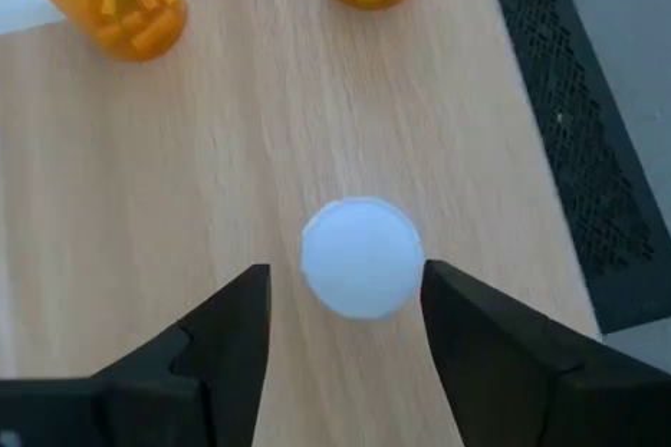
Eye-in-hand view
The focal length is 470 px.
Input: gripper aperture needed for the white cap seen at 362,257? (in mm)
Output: Maybe 25 mm.
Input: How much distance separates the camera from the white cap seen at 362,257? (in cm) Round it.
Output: Roughly 10 cm from the viewpoint.
